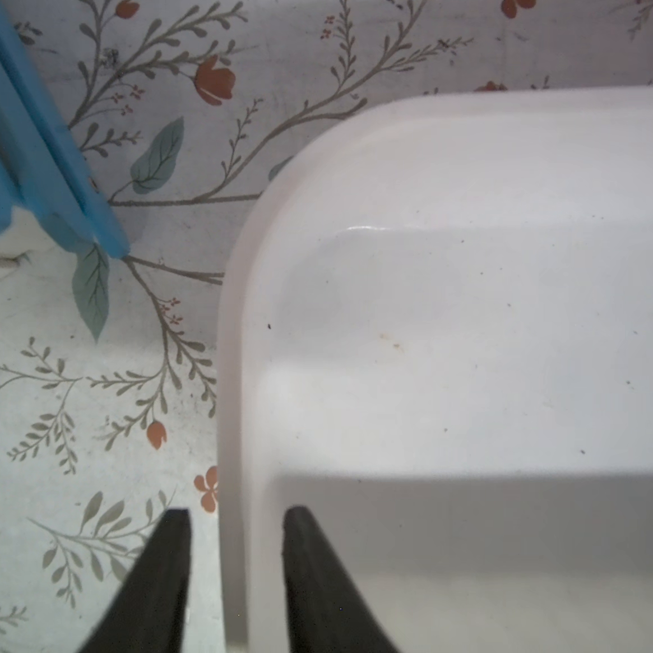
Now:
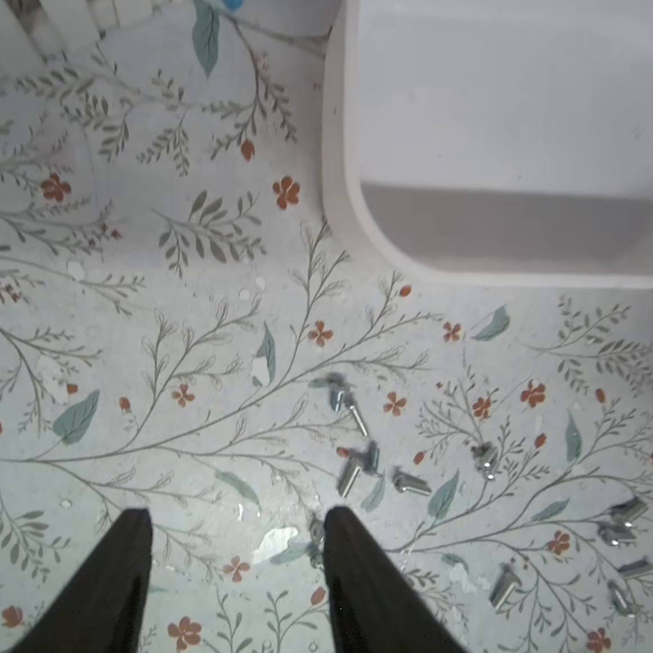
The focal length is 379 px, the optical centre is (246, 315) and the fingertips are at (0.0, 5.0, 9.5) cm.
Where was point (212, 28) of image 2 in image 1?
[99, 274]
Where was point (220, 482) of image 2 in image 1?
out of view
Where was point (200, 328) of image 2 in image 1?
out of view
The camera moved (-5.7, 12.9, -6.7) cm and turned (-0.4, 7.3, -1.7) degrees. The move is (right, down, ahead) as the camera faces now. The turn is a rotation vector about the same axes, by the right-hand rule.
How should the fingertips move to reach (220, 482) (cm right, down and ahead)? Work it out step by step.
In image 1: out of view, so can't triangulate
Depth by eye ≈ 22.0 cm
Right of the camera ≈ -1.5 cm
Down from the camera ≈ 9.1 cm
From the fingertips = (right, down, depth) - fingertips = (-1.5, 9.1, 22.0) - (0.0, 5.0, 9.5) = (-1.5, 4.1, 12.5) cm
Between the fingers? no
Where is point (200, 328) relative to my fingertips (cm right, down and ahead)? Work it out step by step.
In image 1: out of view, so can't triangulate
Depth by eye ≈ 21.6 cm
Right of the camera = (x - centre x) · depth / focal length = (200 - 246) · 21.6 / 379 = -2.6 cm
Down from the camera = (y - centre y) · depth / focal length = (328 - 315) · 21.6 / 379 = 0.7 cm
From the fingertips = (right, down, depth) - fingertips = (-2.6, 0.7, 21.6) - (0.0, 5.0, 9.5) = (-2.6, -4.3, 12.1) cm
Between the fingers? no
